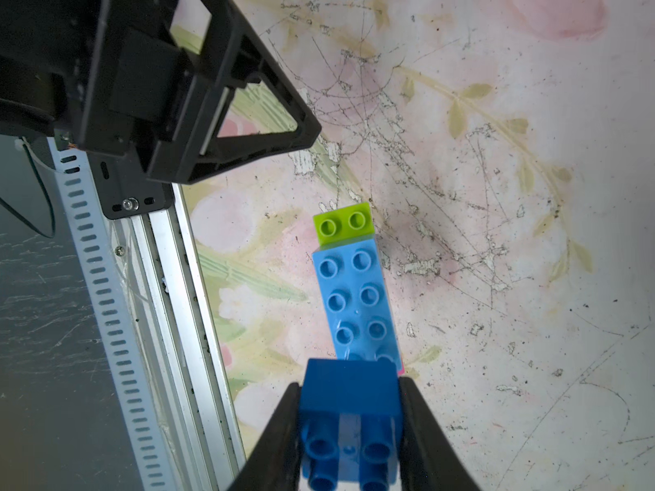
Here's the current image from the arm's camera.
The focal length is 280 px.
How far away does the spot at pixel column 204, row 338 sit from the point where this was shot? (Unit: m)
0.315
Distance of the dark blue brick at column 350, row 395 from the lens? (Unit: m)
0.087
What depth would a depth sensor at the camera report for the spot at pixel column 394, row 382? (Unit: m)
0.089
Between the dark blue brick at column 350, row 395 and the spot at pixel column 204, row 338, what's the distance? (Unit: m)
0.273
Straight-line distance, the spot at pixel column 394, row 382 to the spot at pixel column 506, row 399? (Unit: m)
0.259
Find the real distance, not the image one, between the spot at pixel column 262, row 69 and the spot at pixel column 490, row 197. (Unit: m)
0.219
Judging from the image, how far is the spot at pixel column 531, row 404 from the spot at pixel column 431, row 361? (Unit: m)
0.107
